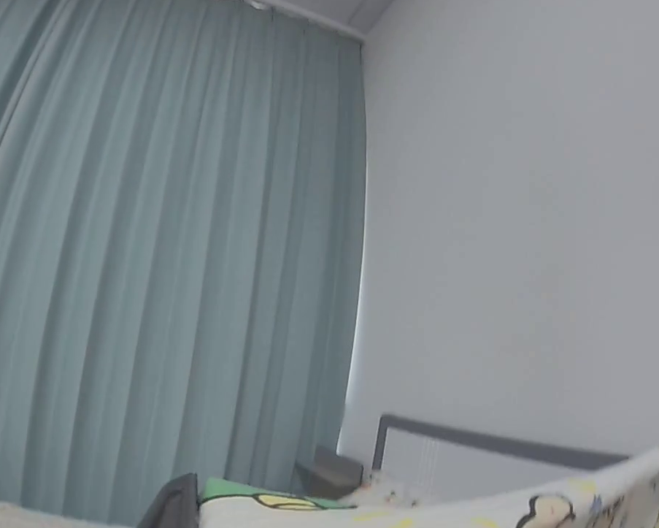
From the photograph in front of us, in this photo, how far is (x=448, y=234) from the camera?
4.486 ft

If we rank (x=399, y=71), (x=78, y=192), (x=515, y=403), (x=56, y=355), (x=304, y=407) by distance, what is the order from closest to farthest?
(x=515, y=403), (x=56, y=355), (x=78, y=192), (x=304, y=407), (x=399, y=71)

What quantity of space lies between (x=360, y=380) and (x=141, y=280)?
1.00 metres

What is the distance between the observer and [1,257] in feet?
3.35

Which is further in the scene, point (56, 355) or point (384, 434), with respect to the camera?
point (384, 434)

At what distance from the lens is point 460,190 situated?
1355 mm

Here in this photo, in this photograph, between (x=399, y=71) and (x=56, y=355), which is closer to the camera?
(x=56, y=355)

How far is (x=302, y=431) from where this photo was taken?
1566 mm

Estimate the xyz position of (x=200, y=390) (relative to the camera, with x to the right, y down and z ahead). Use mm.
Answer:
(-472, 484, 1332)

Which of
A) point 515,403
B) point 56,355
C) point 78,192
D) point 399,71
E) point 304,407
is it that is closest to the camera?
point 515,403

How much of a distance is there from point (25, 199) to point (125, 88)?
0.68 meters

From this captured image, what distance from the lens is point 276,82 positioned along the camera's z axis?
6.064 ft

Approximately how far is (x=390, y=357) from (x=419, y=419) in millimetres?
296

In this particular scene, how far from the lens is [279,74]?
1.87 metres

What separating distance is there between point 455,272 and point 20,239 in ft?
5.13

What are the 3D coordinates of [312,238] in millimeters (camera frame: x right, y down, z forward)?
(-74, -116, 1751)

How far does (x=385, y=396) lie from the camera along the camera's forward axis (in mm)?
1445

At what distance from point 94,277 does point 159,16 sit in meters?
1.40

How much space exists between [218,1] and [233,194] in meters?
1.21

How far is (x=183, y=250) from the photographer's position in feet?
4.62

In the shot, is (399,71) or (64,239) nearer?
(64,239)

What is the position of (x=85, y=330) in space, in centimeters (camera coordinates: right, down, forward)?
(-85.6, 23.9, 114.4)

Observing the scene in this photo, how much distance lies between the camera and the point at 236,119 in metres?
1.68
